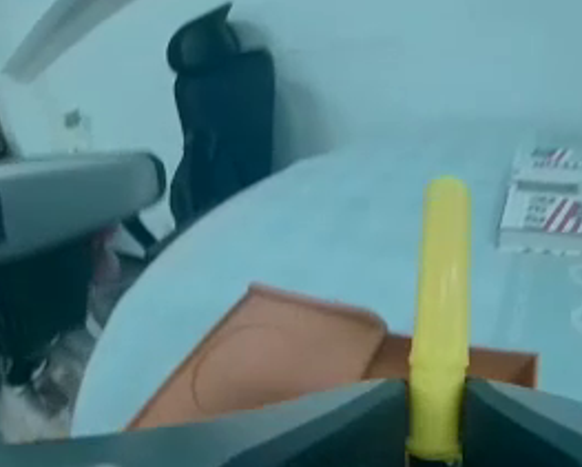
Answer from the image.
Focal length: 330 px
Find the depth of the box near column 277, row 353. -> 10.0 inches
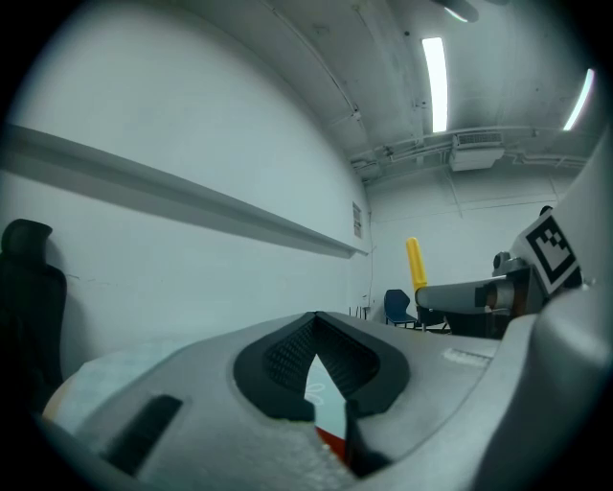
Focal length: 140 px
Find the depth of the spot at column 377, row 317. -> 91.8 inches
